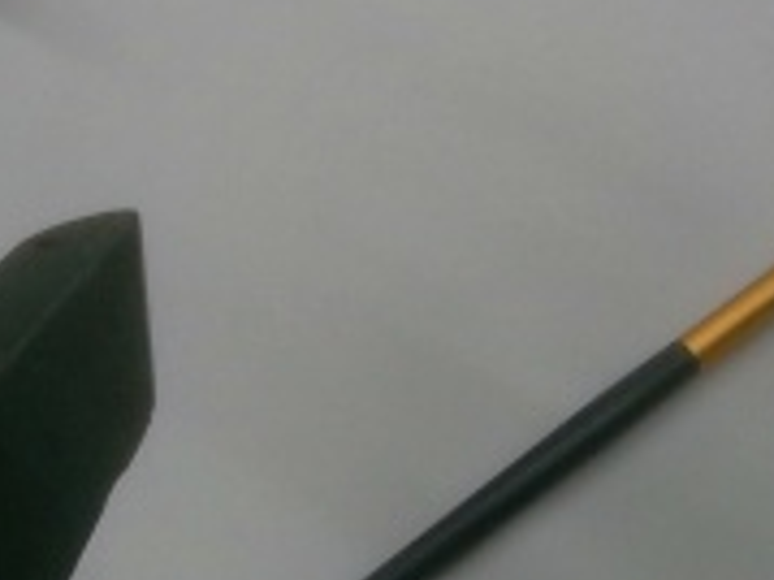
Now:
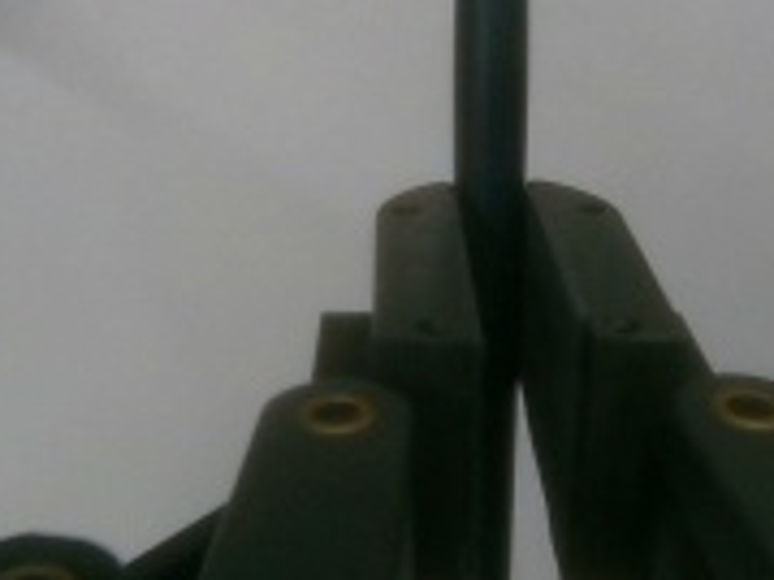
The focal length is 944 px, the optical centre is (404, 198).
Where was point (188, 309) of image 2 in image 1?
[180, 249]
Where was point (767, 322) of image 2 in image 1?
[750, 249]
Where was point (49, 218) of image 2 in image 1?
[47, 171]
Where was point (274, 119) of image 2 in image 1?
[268, 81]
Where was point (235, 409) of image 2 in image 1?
[225, 337]
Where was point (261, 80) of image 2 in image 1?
[256, 49]
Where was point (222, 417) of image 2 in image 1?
[212, 346]
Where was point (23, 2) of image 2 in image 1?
out of view
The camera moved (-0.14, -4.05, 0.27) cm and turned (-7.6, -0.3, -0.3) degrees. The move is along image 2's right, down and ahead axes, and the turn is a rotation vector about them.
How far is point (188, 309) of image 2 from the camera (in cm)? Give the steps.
Match in image 1: (180, 249)
Lens distortion: small
With the camera's turn undone = (180, 249) rotated by (7.6, 0.3, 0.3) degrees = (185, 122)
Shift in y = 122 - 309 = -187 px
Pixels from centre = 122 - 198 = -76 px
Depth = (focal length * move down - pixels from centre * move ahead) / shift = (944 * (-4.05) - (-76) * 0.27) / (-187) = (-3823.2 - (-20.52)) / (-187) = -3802.68 / (-187) = 20.3 cm
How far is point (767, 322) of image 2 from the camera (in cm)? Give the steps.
Match in image 1: (750, 249)
Lens distortion: small
With the camera's turn undone = (750, 249) rotated by (7.6, 0.3, 0.3) degrees = (756, 125)
Shift in y = 125 - 322 = -197 px
Pixels from centre = 125 - 198 = -73 px
Depth = (focal length * move down - pixels from centre * move ahead) / shift = (944 * (-4.05) - (-73) * 0.27) / (-197) = (-3823.2 - (-19.71)) / (-197) = -3803.49 / (-197) = 19.3 cm
